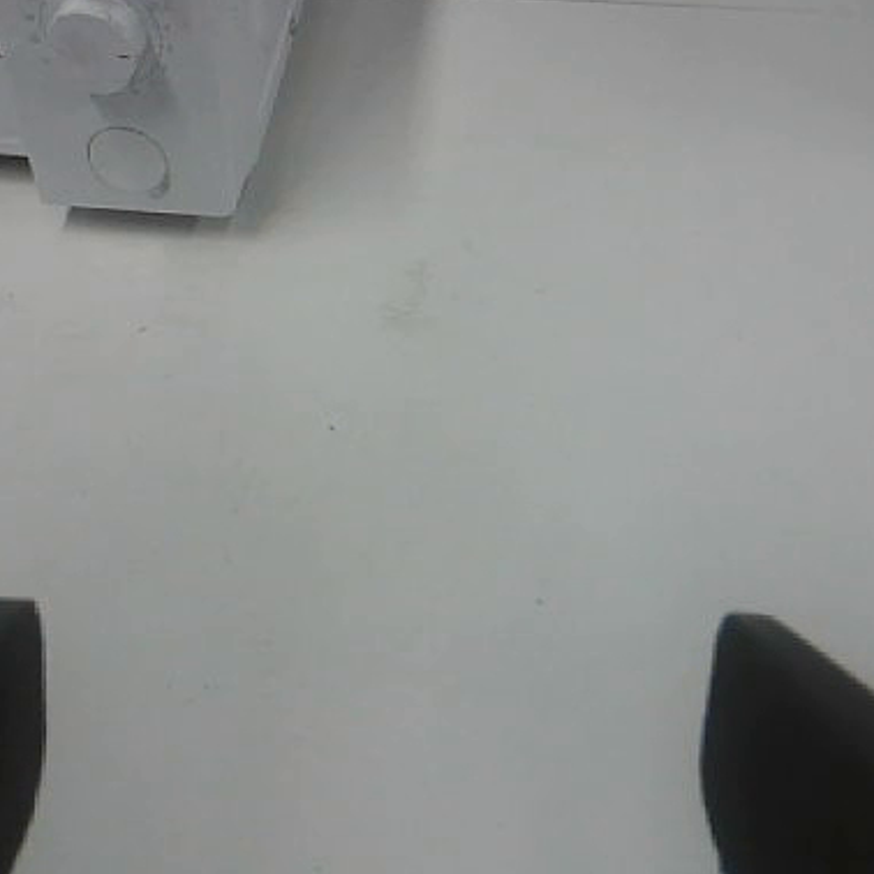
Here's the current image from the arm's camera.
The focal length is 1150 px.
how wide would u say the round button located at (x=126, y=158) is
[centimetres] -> 3.6 cm
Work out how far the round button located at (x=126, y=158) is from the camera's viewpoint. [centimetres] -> 51.1 cm
